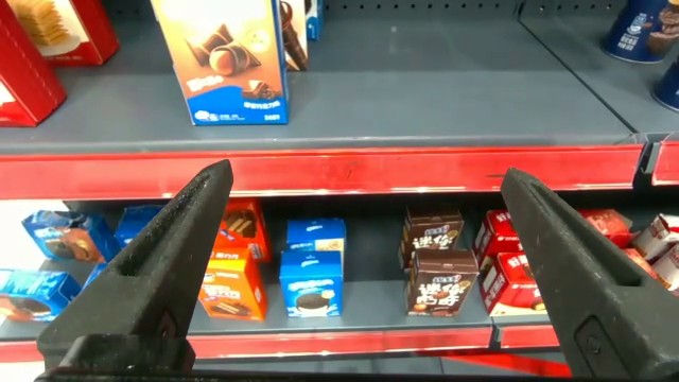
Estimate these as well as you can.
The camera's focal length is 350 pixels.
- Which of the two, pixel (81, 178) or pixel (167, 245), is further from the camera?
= pixel (81, 178)
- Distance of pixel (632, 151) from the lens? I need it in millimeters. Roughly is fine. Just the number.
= 316
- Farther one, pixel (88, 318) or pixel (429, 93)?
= pixel (429, 93)
